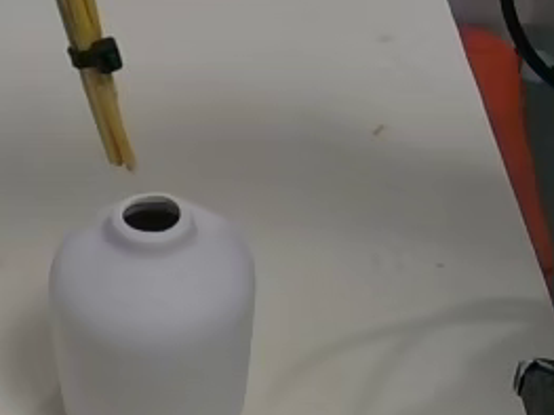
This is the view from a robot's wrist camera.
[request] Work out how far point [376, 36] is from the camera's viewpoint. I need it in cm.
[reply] Approximately 52.7 cm.
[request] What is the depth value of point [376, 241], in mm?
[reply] Approximately 378 mm.
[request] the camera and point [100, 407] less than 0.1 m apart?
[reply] Nope.
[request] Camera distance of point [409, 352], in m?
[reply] Approximately 0.327 m.
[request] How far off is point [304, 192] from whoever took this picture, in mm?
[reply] Approximately 402 mm.
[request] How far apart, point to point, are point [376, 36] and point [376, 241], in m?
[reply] Approximately 0.189 m.
